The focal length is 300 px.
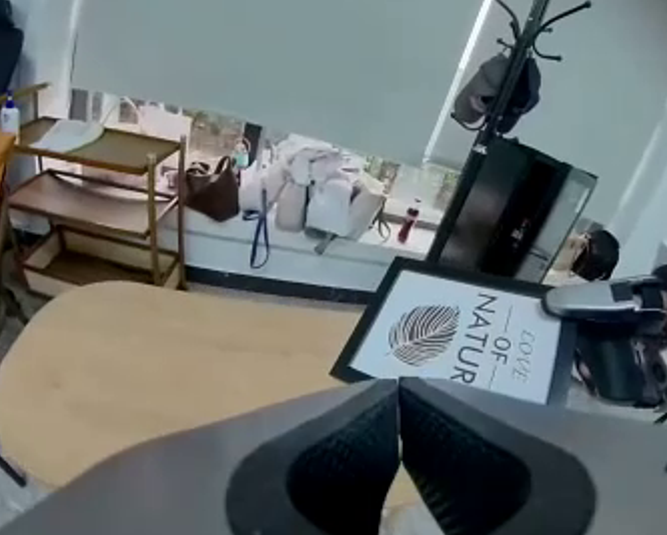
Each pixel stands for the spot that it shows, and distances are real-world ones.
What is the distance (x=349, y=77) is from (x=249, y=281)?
3.490 ft

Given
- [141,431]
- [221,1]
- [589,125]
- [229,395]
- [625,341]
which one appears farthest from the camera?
[589,125]

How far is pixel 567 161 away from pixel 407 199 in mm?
1033

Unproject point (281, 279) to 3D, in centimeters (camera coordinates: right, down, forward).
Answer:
(-25.5, 6.1, 150.8)

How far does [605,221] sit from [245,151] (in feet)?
8.189

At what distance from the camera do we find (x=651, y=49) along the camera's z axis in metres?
0.927

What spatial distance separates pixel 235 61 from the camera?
110.2 centimetres

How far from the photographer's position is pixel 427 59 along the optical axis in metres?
1.114

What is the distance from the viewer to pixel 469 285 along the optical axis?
0.278 m

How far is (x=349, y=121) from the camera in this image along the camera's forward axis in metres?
1.281

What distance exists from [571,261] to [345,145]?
175.8 centimetres

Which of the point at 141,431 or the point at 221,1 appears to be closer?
the point at 141,431

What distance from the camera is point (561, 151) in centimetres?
135.1

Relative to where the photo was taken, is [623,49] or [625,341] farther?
[623,49]

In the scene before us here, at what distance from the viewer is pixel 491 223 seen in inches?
40.12

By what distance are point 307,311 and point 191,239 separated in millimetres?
791

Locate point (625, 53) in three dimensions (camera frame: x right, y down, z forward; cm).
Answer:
(168.0, -123.0, 97.2)

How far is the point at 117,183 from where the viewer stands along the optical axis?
1.153 m

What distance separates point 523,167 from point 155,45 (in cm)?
157.6

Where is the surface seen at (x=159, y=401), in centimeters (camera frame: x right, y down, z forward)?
(-33.4, 25.8, 54.4)

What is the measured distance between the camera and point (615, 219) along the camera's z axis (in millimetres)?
1663

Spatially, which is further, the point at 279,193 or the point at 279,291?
the point at 279,291

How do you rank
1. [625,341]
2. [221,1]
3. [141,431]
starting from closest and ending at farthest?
[625,341]
[141,431]
[221,1]
